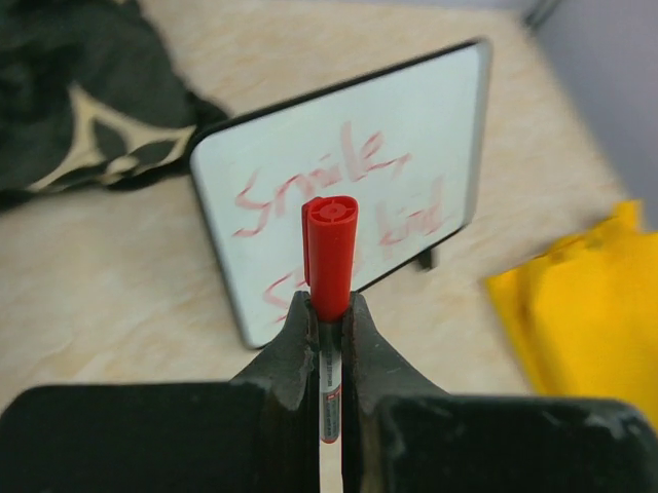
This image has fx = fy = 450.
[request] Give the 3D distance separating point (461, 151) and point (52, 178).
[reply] 0.373 m
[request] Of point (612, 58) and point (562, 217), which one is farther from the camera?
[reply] point (612, 58)
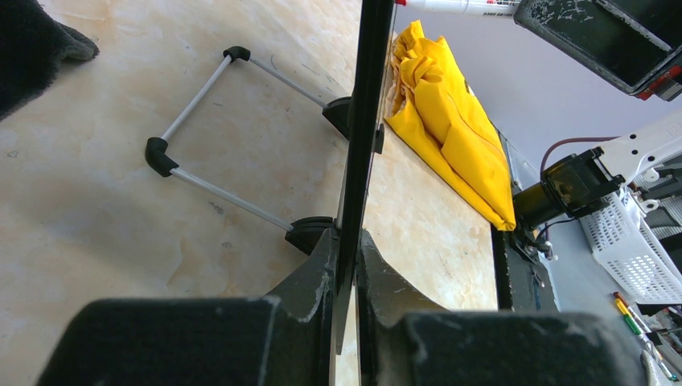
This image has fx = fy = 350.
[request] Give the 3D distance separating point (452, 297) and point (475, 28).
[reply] 0.596 m
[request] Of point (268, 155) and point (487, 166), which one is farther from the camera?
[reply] point (487, 166)
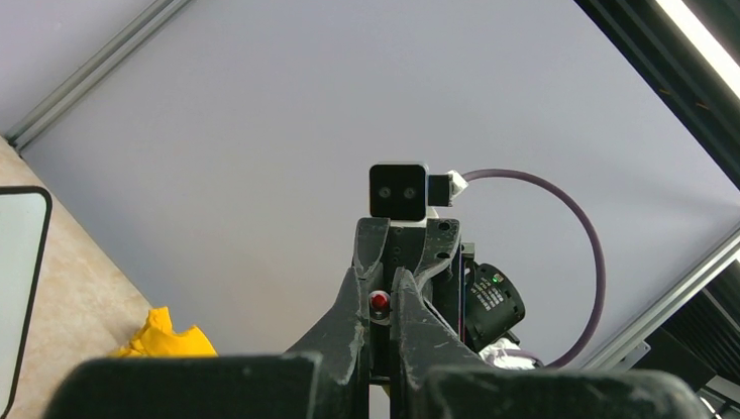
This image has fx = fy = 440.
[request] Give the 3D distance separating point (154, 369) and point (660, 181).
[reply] 0.955 m
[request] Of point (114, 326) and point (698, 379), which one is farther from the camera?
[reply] point (698, 379)
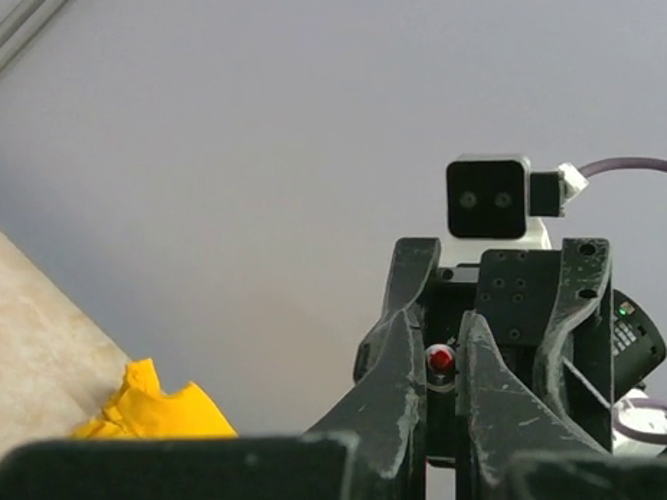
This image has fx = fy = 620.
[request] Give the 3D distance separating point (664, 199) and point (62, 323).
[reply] 0.739 m
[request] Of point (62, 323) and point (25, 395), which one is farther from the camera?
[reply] point (62, 323)
